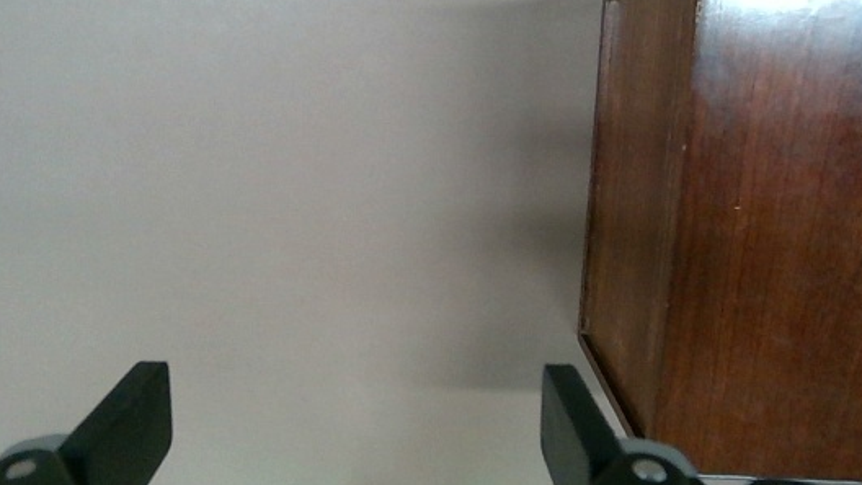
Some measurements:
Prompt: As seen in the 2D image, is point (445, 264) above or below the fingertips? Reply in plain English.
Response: In the 2D image, point (445, 264) is above the fingertips.

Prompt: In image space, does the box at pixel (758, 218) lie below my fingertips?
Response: No.

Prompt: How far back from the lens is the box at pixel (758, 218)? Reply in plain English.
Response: Looks like 39.9 cm.

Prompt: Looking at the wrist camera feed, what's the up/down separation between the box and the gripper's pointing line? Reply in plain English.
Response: 0.4 cm up.

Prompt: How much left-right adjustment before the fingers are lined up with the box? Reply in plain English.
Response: Close to 24.0 cm to the right.

